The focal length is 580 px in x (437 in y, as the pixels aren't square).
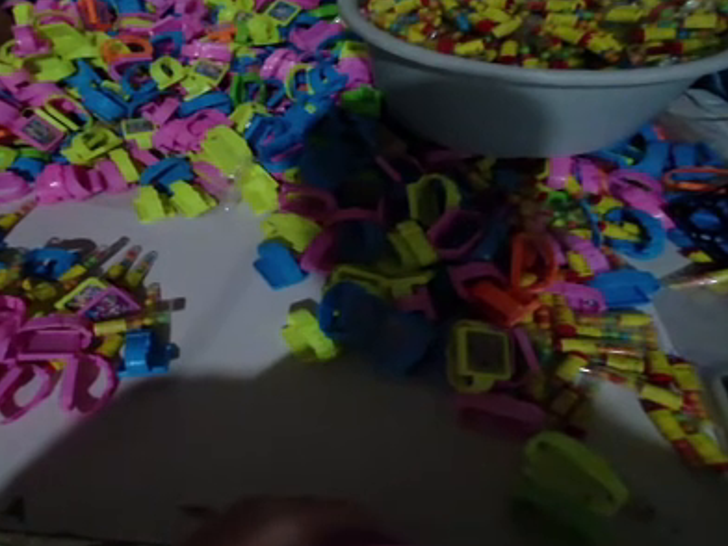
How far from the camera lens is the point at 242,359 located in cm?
45.1

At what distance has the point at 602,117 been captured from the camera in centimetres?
53.5

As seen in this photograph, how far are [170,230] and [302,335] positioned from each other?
213 mm

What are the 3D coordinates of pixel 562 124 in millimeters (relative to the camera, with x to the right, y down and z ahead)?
(167, -170, 516)

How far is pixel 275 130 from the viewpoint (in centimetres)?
57.8

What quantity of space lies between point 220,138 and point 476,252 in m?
0.281

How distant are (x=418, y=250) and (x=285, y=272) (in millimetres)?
113

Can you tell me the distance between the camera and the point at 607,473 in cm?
39.2

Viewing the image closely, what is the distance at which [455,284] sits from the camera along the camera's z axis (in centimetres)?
46.4

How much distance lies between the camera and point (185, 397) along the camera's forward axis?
0.441 metres

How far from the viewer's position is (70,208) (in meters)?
0.560

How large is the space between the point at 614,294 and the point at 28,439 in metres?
0.474

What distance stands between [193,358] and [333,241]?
0.176 m

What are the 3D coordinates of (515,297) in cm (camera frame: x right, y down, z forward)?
(10.8, 2.2, 45.6)

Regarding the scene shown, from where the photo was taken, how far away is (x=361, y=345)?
1.456ft

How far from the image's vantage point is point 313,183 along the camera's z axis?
55.8 centimetres

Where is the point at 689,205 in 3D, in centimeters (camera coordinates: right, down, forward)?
(27.1, -7.9, 53.5)
